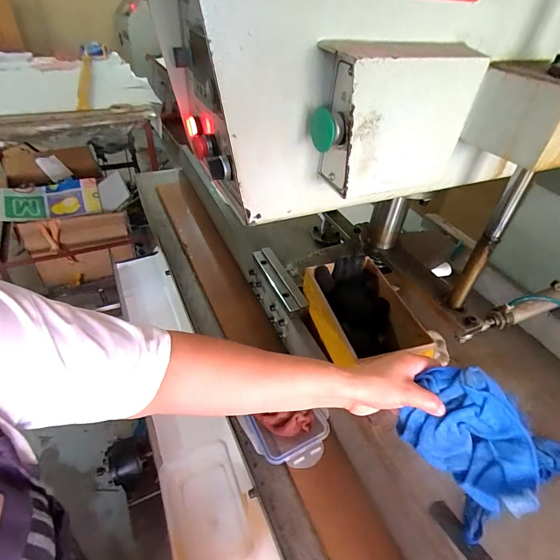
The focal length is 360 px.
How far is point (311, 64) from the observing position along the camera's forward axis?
1.087 ft

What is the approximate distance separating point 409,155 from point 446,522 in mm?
463

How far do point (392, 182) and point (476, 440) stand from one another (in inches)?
11.36

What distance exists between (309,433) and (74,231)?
1.57m

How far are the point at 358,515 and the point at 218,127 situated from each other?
1.765ft

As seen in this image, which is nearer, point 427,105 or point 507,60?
point 427,105

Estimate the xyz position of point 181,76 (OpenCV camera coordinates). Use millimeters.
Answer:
(-130, -267, 472)

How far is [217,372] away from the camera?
0.38 meters

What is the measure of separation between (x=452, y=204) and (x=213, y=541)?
158.8 centimetres

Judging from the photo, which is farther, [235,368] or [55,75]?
[55,75]

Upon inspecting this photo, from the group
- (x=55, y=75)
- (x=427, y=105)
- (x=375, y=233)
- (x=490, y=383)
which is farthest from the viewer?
(x=55, y=75)

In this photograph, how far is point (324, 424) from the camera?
1.833 feet

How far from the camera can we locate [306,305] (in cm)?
62.6

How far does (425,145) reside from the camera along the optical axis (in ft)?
1.22

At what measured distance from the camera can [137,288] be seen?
88.7 centimetres

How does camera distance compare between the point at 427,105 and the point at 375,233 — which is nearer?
the point at 427,105

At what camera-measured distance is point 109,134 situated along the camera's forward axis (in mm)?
2026

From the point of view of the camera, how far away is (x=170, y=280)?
33.65 inches

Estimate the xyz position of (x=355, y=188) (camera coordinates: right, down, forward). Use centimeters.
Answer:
(7.8, -9.4, 37.0)

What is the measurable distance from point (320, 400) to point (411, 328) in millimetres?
272

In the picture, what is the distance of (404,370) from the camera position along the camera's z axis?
1.271ft

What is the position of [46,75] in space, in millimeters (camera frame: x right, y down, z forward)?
(-1030, -904, 1587)

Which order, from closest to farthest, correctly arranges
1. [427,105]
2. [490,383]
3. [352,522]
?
[427,105]
[490,383]
[352,522]
